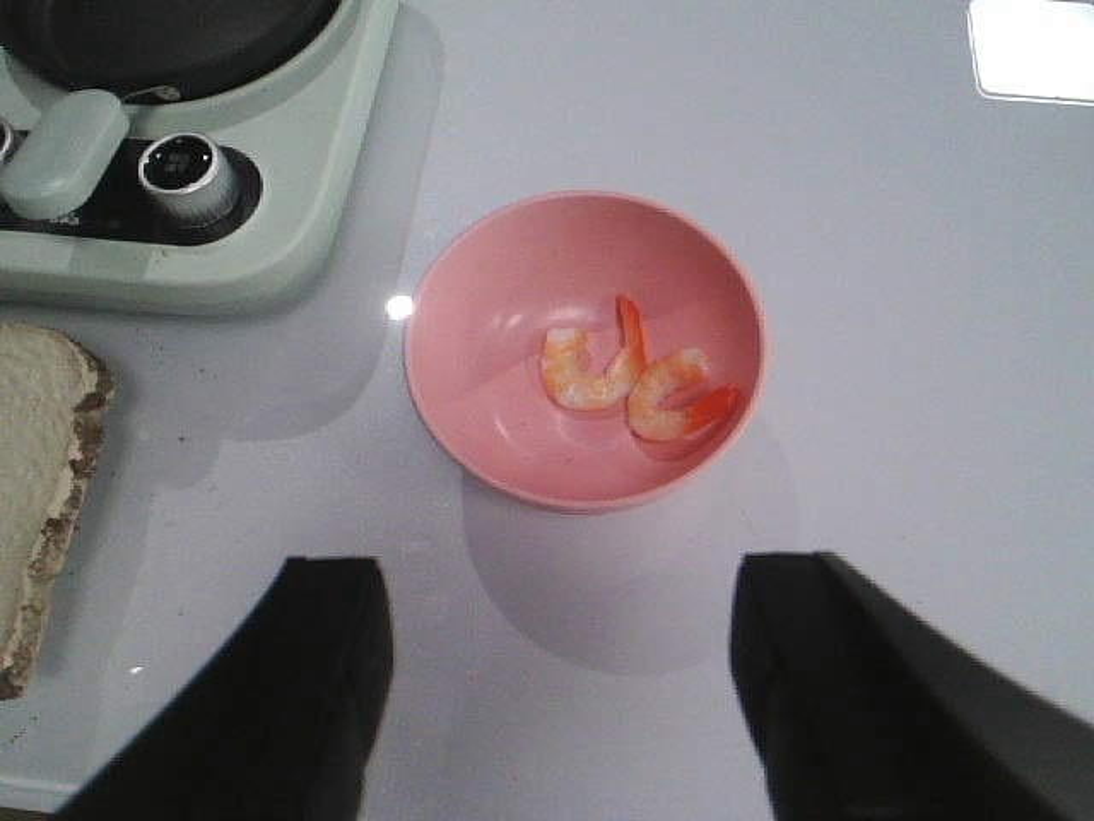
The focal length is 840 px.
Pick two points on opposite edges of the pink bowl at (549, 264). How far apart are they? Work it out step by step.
Physical size ≈ 13.3 cm
Edge pixels: (405, 351), (764, 351)
Apparent size = 764 - 405 = 359 px
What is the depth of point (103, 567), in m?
0.343
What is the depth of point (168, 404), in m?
0.373
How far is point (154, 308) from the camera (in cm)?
35.4
